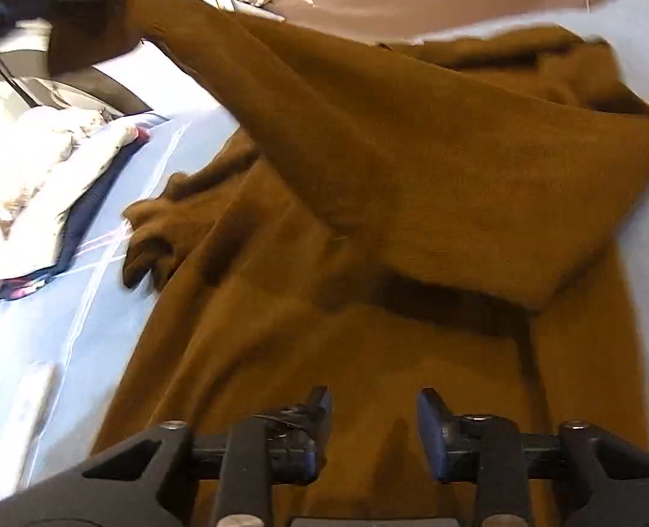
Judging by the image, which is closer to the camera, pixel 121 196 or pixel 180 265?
pixel 180 265

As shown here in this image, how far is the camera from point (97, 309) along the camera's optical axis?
0.396 metres

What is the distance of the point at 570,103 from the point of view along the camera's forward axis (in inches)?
8.39

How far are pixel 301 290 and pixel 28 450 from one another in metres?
0.335

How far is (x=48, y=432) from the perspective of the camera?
1.094ft

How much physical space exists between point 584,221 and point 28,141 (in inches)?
34.09

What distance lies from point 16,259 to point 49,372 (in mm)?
210

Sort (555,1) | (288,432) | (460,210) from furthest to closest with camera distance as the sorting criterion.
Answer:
(555,1)
(460,210)
(288,432)

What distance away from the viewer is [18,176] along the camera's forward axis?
2.155 feet

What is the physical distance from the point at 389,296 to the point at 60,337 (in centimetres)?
38.1

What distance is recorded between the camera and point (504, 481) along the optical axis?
2.49 inches

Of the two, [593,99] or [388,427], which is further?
[593,99]

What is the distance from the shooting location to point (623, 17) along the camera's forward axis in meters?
0.256

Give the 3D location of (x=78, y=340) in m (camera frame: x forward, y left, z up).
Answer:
(0.386, 0.242, -0.071)

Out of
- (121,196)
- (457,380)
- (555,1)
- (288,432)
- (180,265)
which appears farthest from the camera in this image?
(555,1)

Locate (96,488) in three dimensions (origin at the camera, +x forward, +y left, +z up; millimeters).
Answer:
(60, 39, -36)

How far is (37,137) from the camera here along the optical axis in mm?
691

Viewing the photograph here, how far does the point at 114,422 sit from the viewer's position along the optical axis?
217mm

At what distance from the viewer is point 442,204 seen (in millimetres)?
189

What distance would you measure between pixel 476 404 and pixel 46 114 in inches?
36.45

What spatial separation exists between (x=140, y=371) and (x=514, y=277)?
21.7 centimetres

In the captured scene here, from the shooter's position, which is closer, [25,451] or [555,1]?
[25,451]

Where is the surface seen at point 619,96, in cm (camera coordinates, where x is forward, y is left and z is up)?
(20.0, -16.2, 9.8)
